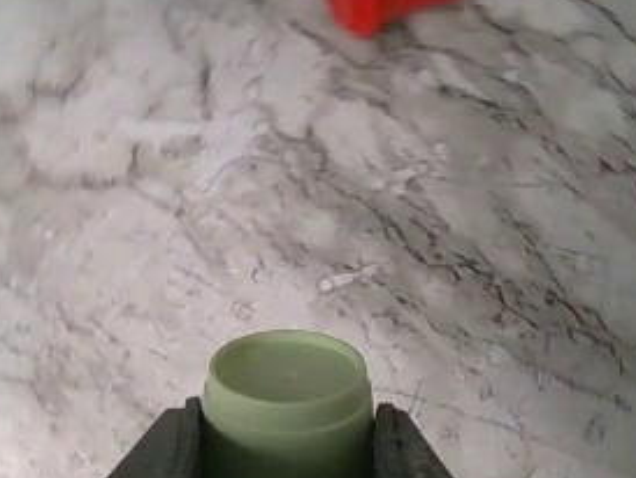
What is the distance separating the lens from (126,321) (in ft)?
0.942

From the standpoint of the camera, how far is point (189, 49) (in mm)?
300

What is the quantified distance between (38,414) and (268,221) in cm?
9.5

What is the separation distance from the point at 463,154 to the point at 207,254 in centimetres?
8.6

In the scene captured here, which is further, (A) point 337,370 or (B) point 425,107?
(B) point 425,107

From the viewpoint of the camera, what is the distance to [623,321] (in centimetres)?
27.7

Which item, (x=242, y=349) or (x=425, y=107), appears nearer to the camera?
(x=242, y=349)

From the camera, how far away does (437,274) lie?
0.283 metres

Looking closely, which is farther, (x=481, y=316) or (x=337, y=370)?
(x=481, y=316)

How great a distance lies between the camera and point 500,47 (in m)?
0.293

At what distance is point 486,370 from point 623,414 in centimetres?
4.3

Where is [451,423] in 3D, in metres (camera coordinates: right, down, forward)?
(0.041, 0.056, 0.275)

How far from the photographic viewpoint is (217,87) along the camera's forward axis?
0.298 metres

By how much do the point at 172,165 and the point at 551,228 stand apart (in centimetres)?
12.0

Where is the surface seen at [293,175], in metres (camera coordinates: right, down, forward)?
(-0.008, -0.020, 0.291)

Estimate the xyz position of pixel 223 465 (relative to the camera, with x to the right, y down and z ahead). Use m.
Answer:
(-0.013, 0.032, 0.125)

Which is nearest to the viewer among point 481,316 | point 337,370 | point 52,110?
point 337,370

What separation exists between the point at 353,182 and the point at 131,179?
0.071 meters

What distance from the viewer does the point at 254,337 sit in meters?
0.140

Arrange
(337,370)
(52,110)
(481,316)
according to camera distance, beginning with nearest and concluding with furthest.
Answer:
(337,370), (481,316), (52,110)

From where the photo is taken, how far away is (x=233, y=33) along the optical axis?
30.0 cm

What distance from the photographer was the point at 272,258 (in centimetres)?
28.7

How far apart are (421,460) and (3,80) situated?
235 mm
